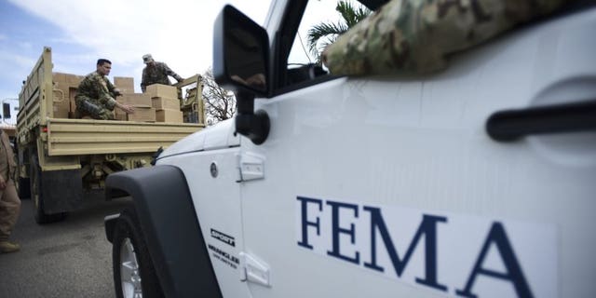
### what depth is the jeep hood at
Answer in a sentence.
The depth is 7.4 feet.

